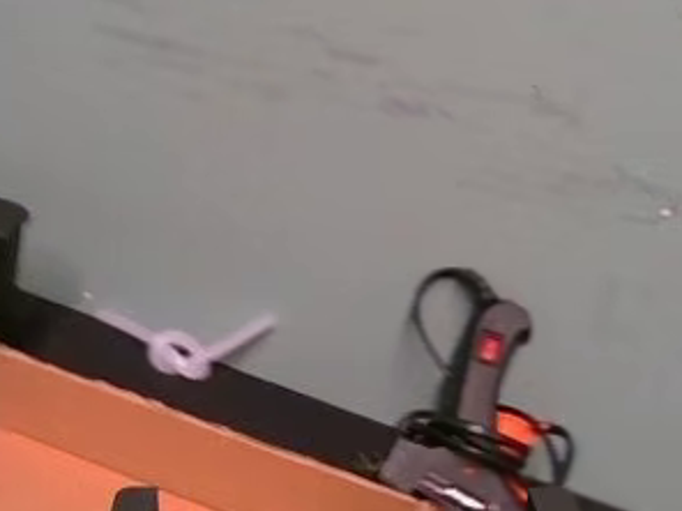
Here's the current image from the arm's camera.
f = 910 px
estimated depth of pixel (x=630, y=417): 422 mm.
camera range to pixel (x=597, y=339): 412 mm.
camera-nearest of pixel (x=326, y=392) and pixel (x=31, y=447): Pixel (x=31, y=447).
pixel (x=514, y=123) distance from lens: 388 mm.
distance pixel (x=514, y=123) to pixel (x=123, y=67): 189 mm.
